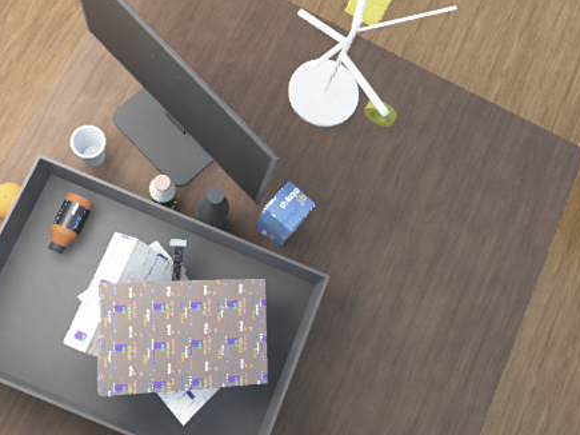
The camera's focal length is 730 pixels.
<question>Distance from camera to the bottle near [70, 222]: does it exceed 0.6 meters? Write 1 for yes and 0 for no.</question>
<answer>1</answer>
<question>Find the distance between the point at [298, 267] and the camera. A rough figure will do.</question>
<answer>1.4 meters</answer>
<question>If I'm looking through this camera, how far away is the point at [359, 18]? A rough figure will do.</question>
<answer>1.3 meters</answer>
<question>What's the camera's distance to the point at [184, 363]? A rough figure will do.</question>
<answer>1.3 meters</answer>
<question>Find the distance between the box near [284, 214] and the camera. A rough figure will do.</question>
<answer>1.3 meters</answer>
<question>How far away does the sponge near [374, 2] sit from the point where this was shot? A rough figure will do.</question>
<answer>1.4 meters</answer>
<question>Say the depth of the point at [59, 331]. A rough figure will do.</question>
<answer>1.4 meters</answer>
